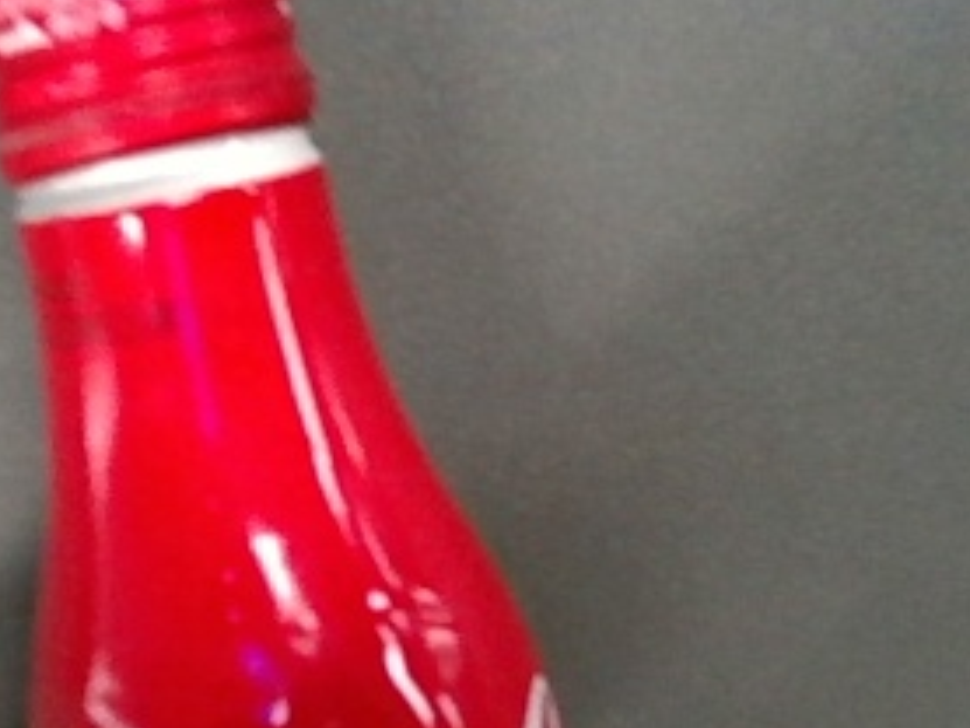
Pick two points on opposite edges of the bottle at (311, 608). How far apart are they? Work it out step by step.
True size ≈ 4.5 cm
Edges: (34, 664), (497, 571)
Size in pixels = √((497 − 34)² + (664 − 571)²) = 472 px
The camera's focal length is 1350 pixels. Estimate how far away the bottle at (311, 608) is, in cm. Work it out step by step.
Depth = focal length × true size / size in pixels = 1350 × 4.5 / 472 = 12.9 cm
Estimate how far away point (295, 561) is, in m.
0.119
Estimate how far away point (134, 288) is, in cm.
11.8
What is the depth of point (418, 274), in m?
0.142
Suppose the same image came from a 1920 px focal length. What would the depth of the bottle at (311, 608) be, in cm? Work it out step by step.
Depth = focal length × true size / size in pixels = 1920 × 4.5 / 472 = 18.3 cm
